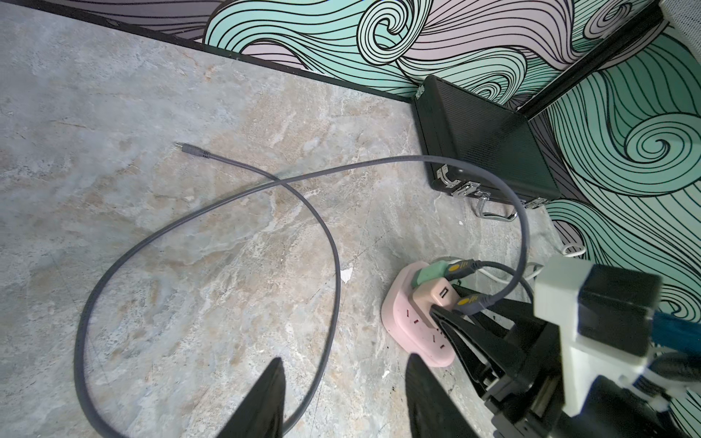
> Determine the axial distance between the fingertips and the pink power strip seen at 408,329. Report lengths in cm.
13.4
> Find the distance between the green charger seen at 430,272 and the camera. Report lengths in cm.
28.4
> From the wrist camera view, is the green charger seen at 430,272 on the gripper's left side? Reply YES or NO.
NO
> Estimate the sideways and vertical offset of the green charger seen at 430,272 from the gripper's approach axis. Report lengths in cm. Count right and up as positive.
(9.8, -8.8)
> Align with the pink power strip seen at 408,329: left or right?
right
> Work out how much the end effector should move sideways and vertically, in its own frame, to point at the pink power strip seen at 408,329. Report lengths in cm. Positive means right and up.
(7.0, -13.7)
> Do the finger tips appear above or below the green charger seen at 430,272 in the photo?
below
